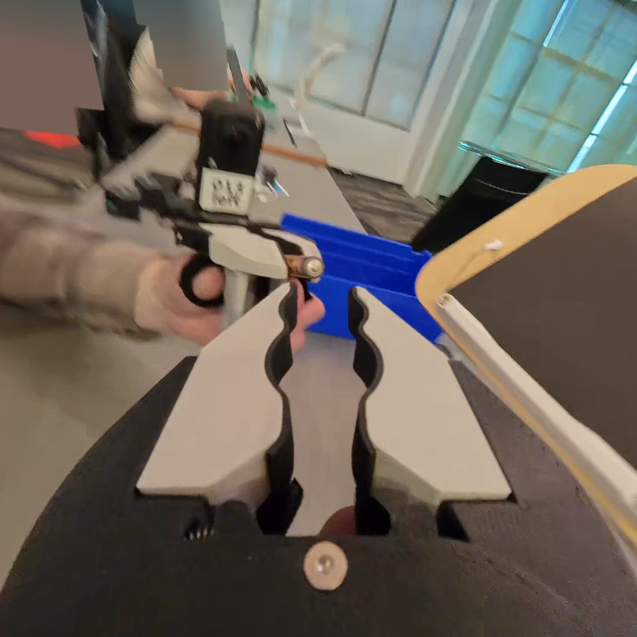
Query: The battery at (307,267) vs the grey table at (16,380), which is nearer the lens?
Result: The battery.
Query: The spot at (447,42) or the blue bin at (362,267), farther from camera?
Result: The spot at (447,42).
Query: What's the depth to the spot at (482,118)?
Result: 490.4 cm.
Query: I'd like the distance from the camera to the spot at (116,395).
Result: 35.5 cm.
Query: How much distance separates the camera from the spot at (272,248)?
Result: 18.3 cm.
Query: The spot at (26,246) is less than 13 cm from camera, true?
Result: No.
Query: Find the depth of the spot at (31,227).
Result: 33.0 cm.
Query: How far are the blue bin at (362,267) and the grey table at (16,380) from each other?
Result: 53.2 cm.
